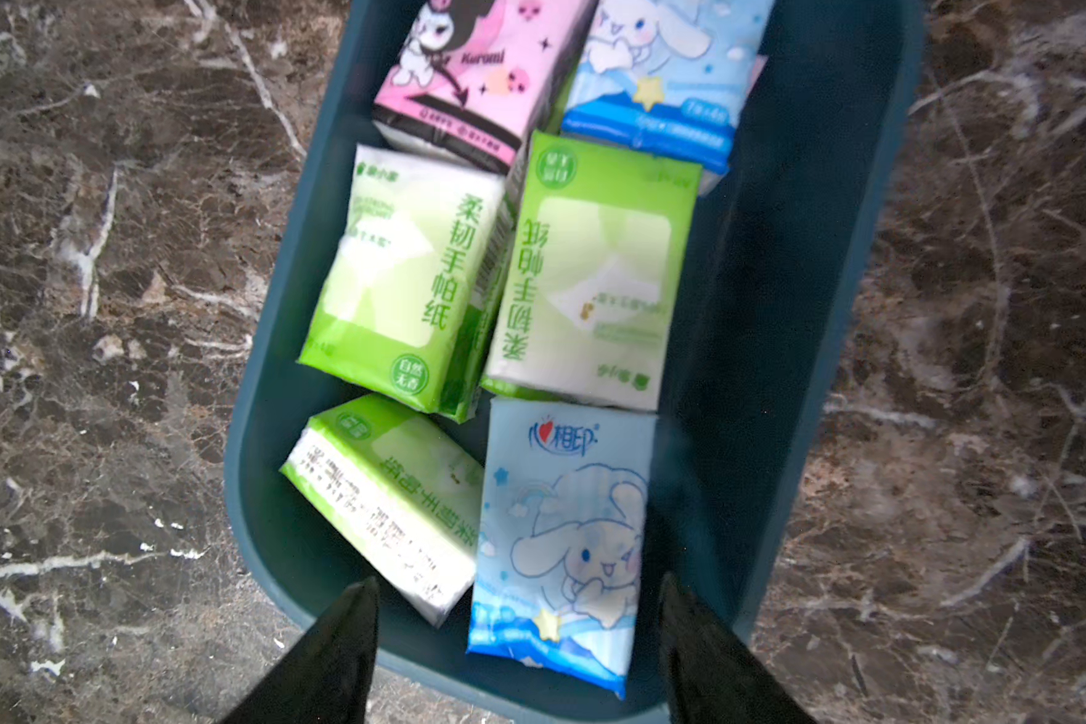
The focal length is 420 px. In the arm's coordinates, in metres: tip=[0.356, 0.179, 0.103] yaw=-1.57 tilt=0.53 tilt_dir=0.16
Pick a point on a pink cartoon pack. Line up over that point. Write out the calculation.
Pink cartoon pack: pixel (492, 44)
Where the gripper would land: (524, 549)
Offset right in the picture ≈ -0.011 m
Offset up in the picture ≈ 0.146 m
Picture right, in the arm's axes = (cos(yaw), sin(yaw)) = (cos(-1.57), sin(-1.57)) = (0.001, -1.000)
Picture up, in the arm's axes = (-sin(yaw), cos(yaw)) = (1.000, 0.001)
Move = offset right * picture right + offset up * picture up = -0.011 * (0.001, -1.000) + 0.146 * (1.000, 0.001) = (0.146, 0.011) m
Goal = tip + move = (0.356, 0.179) + (0.146, 0.011) = (0.502, 0.190) m
Length of the move = sqrt(0.146^2 + 0.011^2) = 0.146 m
Lined up to begin with (within 0.02 m)? 0.146 >= 0.02, so no
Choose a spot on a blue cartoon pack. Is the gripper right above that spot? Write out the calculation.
Blue cartoon pack: pixel (566, 455)
Where the gripper would land: (524, 549)
Offset right in the picture ≈ 0.013 m
Offset up in the picture ≈ 0.026 m
Picture right, in the arm's axes = (cos(yaw), sin(yaw)) = (cos(-1.57), sin(-1.57)) = (0.001, -1.000)
Picture up, in the arm's axes = (-sin(yaw), cos(yaw)) = (1.000, 0.001)
Move = offset right * picture right + offset up * picture up = 0.013 * (0.001, -1.000) + 0.026 * (1.000, 0.001) = (0.026, -0.013) m
Goal = tip + move = (0.356, 0.179) + (0.026, -0.013) = (0.382, 0.166) m
Length of the move = sqrt(0.026^2 + (-0.013)^2) = 0.029 m
Lined up (within 0.02 m)? 0.029 >= 0.02, so no
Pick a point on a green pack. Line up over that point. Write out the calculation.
Green pack: pixel (389, 479)
Where the gripper would land: (524, 549)
Offset right in the picture ≈ -0.046 m
Offset up in the picture ≈ 0.017 m
Picture right, in the arm's axes = (cos(yaw), sin(yaw)) = (cos(-1.57), sin(-1.57)) = (0.001, -1.000)
Picture up, in the arm's axes = (-sin(yaw), cos(yaw)) = (1.000, 0.001)
Move = offset right * picture right + offset up * picture up = -0.046 * (0.001, -1.000) + 0.017 * (1.000, 0.001) = (0.017, 0.046) m
Goal = tip + move = (0.356, 0.179) + (0.017, 0.046) = (0.373, 0.225) m
Length of the move = sqrt(0.017^2 + 0.046^2) = 0.049 m
Lined up to begin with (within 0.02 m)? 0.049 >= 0.02, so no
